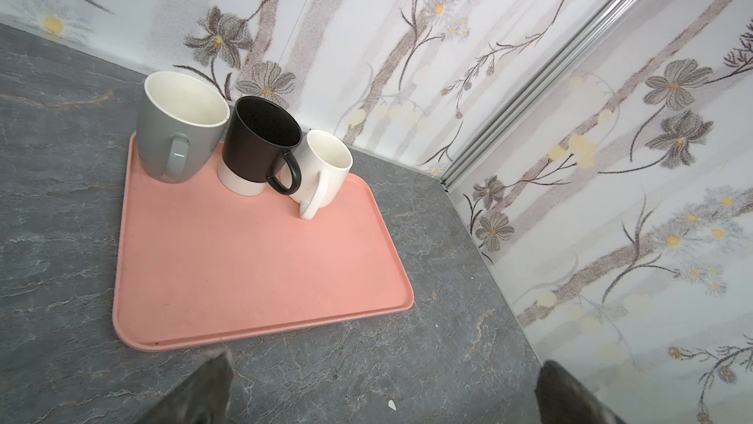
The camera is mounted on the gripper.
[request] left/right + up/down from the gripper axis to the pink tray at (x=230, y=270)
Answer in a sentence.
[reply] To line the gripper up with the pink tray at (x=230, y=270) in its own frame, it should move 17.1 cm left and 14.0 cm down.
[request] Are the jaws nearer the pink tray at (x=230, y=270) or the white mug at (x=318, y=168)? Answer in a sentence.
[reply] Measured against the pink tray and the white mug at (x=318, y=168), the gripper tips sit closer to the pink tray.
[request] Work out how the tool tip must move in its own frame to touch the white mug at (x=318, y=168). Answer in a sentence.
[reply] Using the gripper's own axes, the move from the fingertips to the white mug at (x=318, y=168) is 8.7 cm left, 7.7 cm down and 35.4 cm forward.
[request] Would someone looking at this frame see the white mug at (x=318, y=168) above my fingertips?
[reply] Yes.
